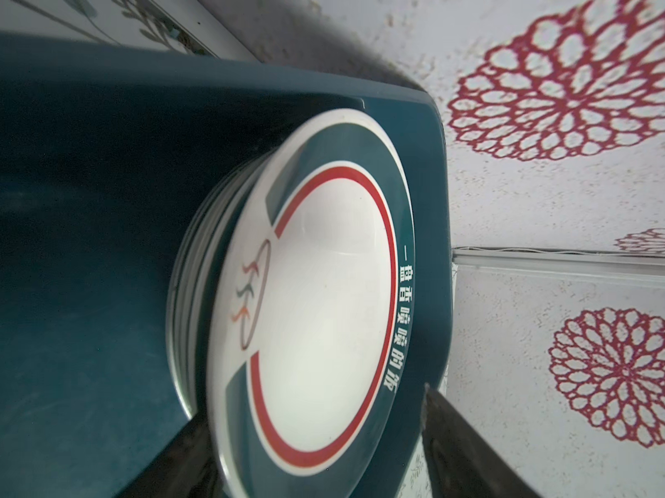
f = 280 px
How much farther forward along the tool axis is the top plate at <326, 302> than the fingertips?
6.1 cm
